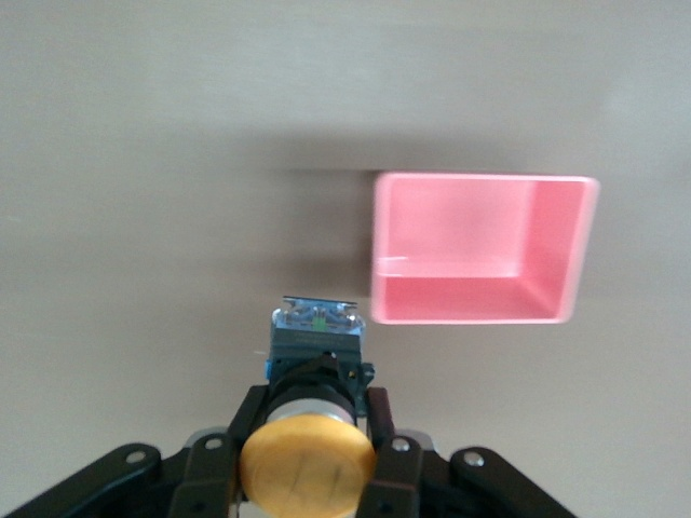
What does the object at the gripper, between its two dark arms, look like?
A round yellow disc
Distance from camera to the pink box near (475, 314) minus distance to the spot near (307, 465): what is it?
202 millimetres
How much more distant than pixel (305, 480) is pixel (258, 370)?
280 millimetres
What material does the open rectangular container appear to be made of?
Plastic
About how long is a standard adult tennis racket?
About 69 cm (27 inches)
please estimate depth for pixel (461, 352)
400 millimetres
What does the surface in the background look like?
Plain, smooth and grey
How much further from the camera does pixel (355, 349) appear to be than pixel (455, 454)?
51 millimetres
